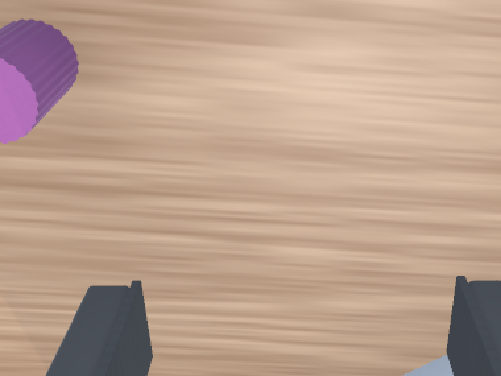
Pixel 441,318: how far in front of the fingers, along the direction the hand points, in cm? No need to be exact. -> 3
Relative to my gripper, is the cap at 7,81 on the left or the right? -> left
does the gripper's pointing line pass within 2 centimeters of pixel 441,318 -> no
